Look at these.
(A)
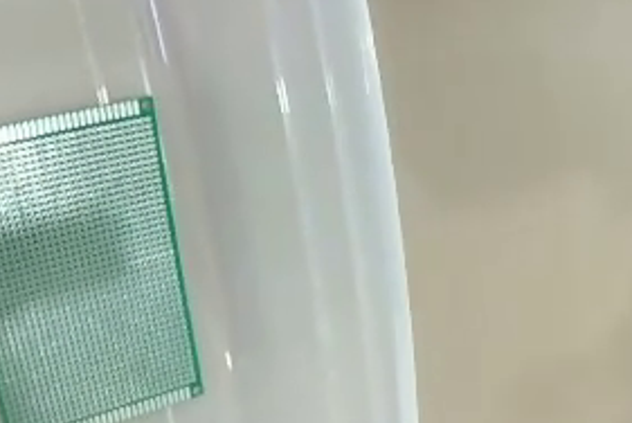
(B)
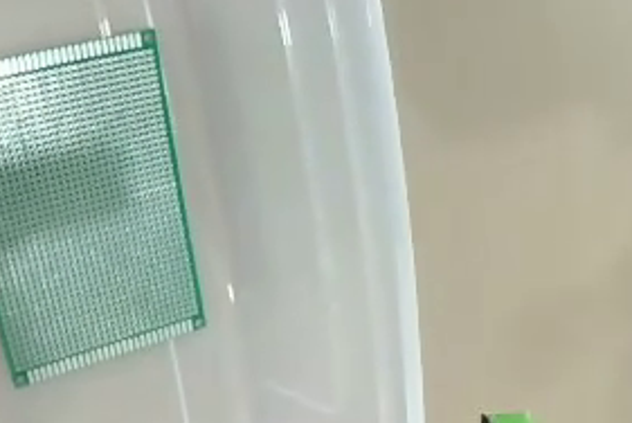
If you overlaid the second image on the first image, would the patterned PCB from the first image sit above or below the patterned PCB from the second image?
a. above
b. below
b
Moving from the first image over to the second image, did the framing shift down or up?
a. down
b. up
a
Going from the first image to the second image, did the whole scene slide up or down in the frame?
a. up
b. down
a
